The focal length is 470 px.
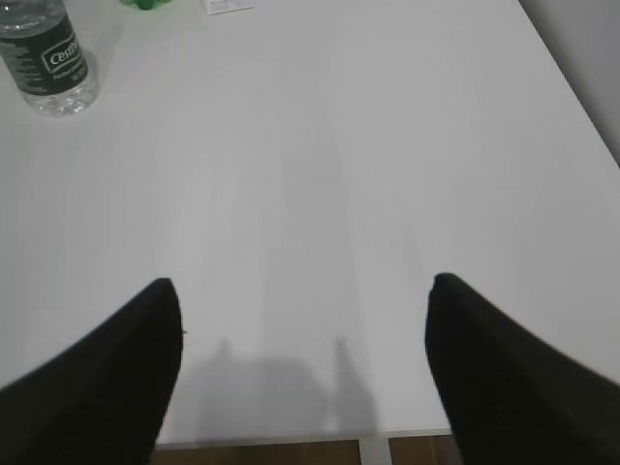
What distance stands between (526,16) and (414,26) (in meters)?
0.132

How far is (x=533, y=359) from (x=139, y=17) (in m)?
0.575

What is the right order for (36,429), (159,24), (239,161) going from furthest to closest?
1. (159,24)
2. (239,161)
3. (36,429)

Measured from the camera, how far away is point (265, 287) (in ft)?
1.142

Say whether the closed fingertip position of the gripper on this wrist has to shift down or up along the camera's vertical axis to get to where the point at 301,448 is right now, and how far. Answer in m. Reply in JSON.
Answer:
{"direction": "down", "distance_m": 0.116}

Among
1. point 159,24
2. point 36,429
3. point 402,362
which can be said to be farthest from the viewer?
point 159,24

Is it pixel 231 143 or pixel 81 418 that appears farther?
pixel 231 143

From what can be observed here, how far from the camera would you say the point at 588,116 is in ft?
1.597

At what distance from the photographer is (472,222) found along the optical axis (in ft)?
1.253

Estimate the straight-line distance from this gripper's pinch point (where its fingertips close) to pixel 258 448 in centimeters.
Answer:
20.8

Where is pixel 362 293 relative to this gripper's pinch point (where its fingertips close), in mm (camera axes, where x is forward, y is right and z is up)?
(225, 38, -31)

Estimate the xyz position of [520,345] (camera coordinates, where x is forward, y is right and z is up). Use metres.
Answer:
(0.085, 0.037, -0.023)

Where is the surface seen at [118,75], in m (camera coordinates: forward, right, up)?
(0.483, -0.195, 0.141)

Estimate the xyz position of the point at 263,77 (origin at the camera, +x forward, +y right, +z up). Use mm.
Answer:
(485, -50, 141)

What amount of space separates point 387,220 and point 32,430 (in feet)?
1.103

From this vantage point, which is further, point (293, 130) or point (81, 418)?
point (293, 130)

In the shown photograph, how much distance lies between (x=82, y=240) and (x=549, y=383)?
0.366m

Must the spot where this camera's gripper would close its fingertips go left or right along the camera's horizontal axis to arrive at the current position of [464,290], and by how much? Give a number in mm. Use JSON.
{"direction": "right", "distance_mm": 36}

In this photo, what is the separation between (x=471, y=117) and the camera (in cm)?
45.2

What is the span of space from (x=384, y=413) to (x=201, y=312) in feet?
0.460

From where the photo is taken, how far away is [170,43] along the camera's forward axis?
0.516m

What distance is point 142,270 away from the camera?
1.167ft

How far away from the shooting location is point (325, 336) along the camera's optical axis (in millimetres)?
326

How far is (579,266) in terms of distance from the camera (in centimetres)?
35.9

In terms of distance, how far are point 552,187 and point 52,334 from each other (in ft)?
1.314

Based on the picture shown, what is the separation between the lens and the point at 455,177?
1.341ft
